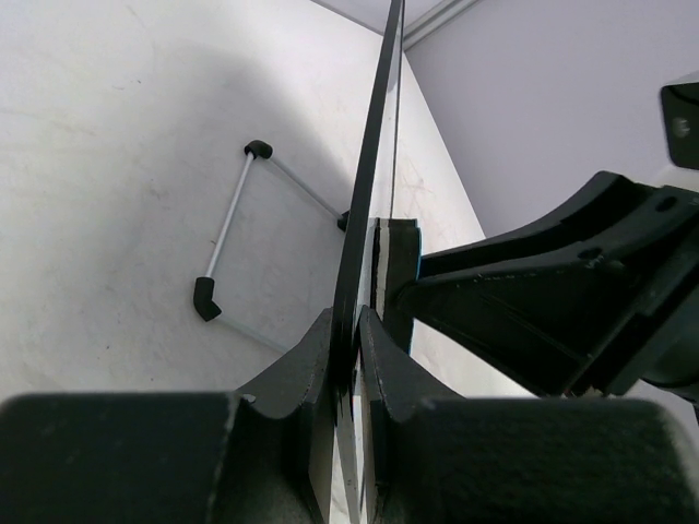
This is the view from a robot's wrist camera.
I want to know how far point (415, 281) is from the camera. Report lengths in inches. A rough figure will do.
Around 7 inches
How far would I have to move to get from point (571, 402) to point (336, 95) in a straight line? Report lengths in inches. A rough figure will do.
Around 20 inches
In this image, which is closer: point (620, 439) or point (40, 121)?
Point (620, 439)
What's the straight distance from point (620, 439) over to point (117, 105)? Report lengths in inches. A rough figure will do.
Around 12 inches
